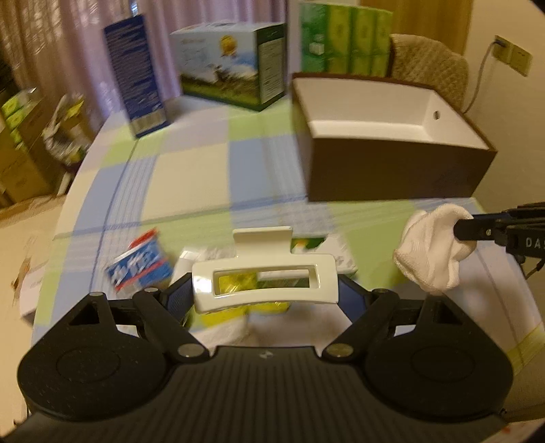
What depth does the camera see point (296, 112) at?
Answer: 0.416 m.
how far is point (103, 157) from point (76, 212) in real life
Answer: 0.164 m.
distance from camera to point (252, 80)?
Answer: 0.506 m.
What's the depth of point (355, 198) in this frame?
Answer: 0.377 m.
